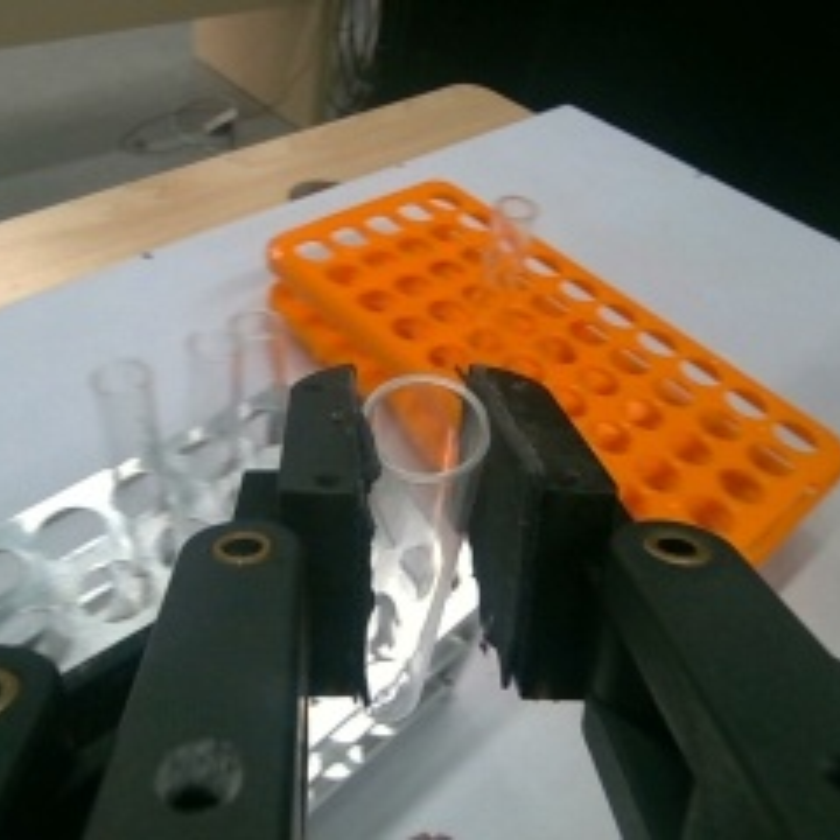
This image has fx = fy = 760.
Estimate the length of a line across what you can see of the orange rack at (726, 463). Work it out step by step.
Real size ≈ 24.1 cm
Opposite edges: (311, 225), (790, 529)
Size in the image = √((790 − 311)² + (529 − 225)²) = 567 px
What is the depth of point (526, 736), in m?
0.258
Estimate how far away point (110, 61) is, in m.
2.169
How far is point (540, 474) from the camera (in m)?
0.082
